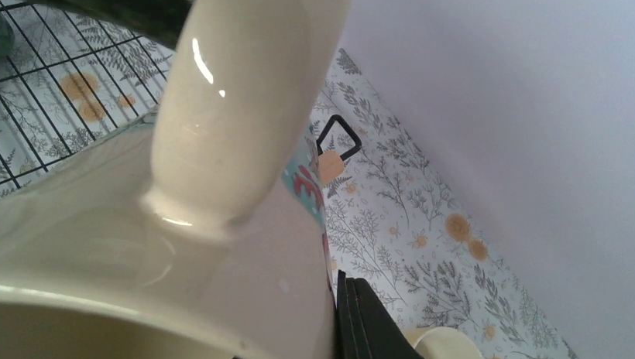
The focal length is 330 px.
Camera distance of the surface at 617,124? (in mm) about 293 millimetres
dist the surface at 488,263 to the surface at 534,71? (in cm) about 26 centimetres
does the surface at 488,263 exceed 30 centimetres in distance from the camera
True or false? true
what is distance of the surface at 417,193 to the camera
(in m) about 0.47 metres
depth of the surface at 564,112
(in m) about 0.32 metres
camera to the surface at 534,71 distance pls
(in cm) about 33 centimetres
